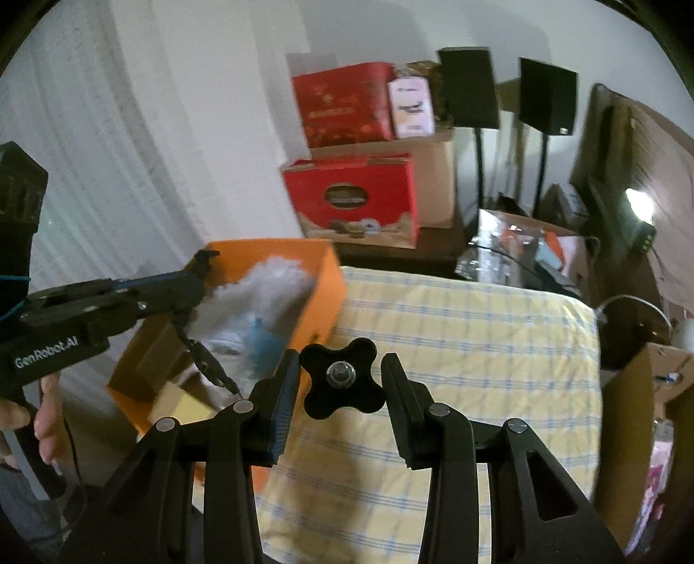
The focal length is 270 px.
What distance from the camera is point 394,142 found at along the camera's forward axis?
572 millimetres

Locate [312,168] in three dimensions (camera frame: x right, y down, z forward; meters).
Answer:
(-0.069, -0.289, 0.608)

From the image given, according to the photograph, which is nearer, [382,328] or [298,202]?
[382,328]

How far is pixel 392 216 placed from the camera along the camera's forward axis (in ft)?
2.08

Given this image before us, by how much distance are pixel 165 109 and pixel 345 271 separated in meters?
0.40

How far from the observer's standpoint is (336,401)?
4.34 inches

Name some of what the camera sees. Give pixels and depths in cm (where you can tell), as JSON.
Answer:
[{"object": "clear case", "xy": [512, 252]}, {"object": "yellow checked cloth", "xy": [477, 347], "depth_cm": 28.1}, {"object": "black four-lobed knob", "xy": [343, 378], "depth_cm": 11.1}, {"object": "open cardboard box", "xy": [642, 391]}]

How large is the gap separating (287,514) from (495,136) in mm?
1131

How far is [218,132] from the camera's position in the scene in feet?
1.28

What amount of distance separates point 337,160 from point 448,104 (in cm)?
33.8

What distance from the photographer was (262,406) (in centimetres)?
8.8

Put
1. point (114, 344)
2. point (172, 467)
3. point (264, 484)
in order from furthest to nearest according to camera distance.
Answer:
point (114, 344) → point (264, 484) → point (172, 467)

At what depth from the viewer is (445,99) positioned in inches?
20.52

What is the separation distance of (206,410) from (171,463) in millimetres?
193

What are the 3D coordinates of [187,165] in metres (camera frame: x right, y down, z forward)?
(-0.249, -0.199, 0.350)

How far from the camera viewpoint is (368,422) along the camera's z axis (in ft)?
0.84

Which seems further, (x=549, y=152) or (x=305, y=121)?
(x=549, y=152)

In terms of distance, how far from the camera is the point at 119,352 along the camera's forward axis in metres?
0.44
